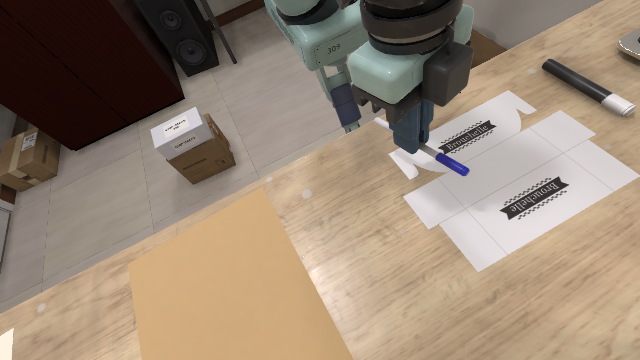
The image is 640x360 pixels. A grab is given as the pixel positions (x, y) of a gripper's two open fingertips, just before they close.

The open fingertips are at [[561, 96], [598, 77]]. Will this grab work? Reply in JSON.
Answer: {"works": true}

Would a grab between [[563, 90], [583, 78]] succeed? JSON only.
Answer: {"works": true}

